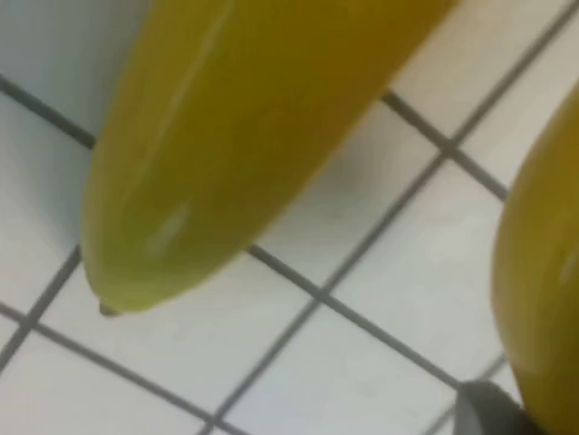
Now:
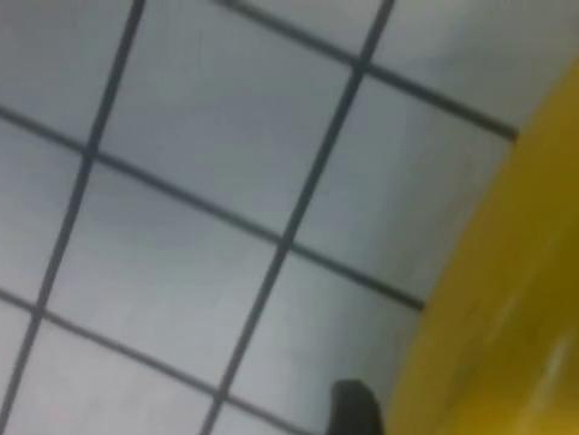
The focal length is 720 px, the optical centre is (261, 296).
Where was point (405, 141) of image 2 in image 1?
out of view
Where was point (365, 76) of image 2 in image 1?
out of view
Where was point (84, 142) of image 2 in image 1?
out of view
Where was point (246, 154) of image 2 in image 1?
out of view
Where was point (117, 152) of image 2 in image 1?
out of view
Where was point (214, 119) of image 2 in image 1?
out of view
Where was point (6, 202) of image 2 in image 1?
out of view
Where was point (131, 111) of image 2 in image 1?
out of view
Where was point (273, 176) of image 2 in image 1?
out of view
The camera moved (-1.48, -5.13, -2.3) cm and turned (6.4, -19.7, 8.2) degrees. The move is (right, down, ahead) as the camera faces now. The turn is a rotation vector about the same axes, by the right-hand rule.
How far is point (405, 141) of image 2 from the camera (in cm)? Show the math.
Match in image 1: out of view, so can't triangulate
Depth by eye ~ 15.0 cm
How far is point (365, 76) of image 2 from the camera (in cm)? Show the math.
Match in image 1: out of view, so can't triangulate
Depth by eye ~ 14.8 cm
